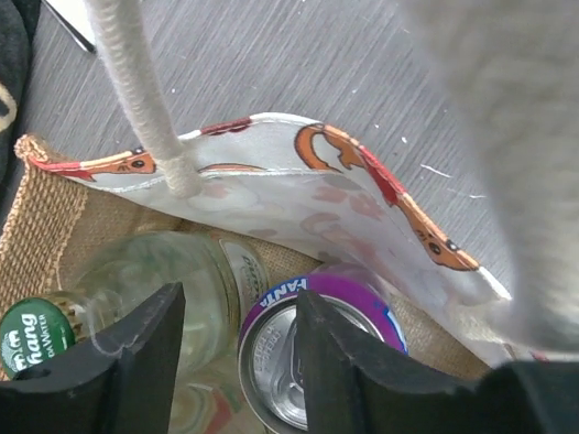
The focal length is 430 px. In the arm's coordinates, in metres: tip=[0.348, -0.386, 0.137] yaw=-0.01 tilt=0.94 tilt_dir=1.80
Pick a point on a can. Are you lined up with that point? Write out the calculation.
Can: pixel (275, 362)
Where the gripper would land if it went straight down: (300, 278)
Gap right in the image ≈ 0.011 m (as if seen from straight overhead; perspective puts the point's pixel left of the landing spot)
Gap up in the image ≈ -0.024 m
Image right, in the arm's axes = (cos(yaw), sin(yaw)) = (cos(-0.01), sin(-0.01)) = (1.000, -0.010)
Image up, in the arm's axes = (-sin(yaw), cos(yaw)) = (0.010, 1.000)
Move = gap right × image right + gap up × image up = 0.011 × (1.000, -0.010) + (-0.024) × (0.010, 1.000) = (0.011, -0.024) m
Goal = tip + move = (0.348, -0.386) + (0.011, -0.024) = (0.359, -0.410) m
Distance to move = √(0.011² + (-0.024)²) = 0.026 m
Lined up (within 0.02 m)? 0.026 ≥ 0.02, so no
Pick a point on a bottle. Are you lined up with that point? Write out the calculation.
Bottle: pixel (157, 272)
Where the gripper would land if it went straight down: (300, 278)
Gap right in the image ≈ -0.029 m
Gap up in the image ≈ 0.008 m
Image right, in the arm's axes = (cos(yaw), sin(yaw)) = (cos(-0.01), sin(-0.01)) = (1.000, -0.010)
Image up, in the arm's axes = (-sin(yaw), cos(yaw)) = (0.010, 1.000)
Move = gap right × image right + gap up × image up = -0.029 × (1.000, -0.010) + 0.008 × (0.010, 1.000) = (-0.029, 0.008) m
Goal = tip + move = (0.348, -0.386) + (-0.029, 0.008) = (0.319, -0.378) m
Distance to move = √((-0.029)² + 0.008²) = 0.030 m
Lined up (within 0.02 m)? 0.030 ≥ 0.02, so no
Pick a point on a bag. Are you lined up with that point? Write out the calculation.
Bag: pixel (268, 190)
Where the gripper would land if it went straight down: (300, 278)
Gap right in the image ≈ 0.005 m (as if seen from straight overhead; perspective puts the point's pixel left of the landing spot)
Gap up in the image ≈ 0.039 m
Image right, in the arm's axes = (cos(yaw), sin(yaw)) = (cos(-0.01), sin(-0.01)) = (1.000, -0.010)
Image up, in the arm's axes = (-sin(yaw), cos(yaw)) = (0.010, 1.000)
Move = gap right × image right + gap up × image up = 0.005 × (1.000, -0.010) + 0.039 × (0.010, 1.000) = (0.005, 0.039) m
Goal = tip + move = (0.348, -0.386) + (0.005, 0.039) = (0.353, -0.347) m
Distance to move = √(0.005² + 0.039²) = 0.039 m
Lined up (within 0.02 m)? 0.039 ≥ 0.02, so no
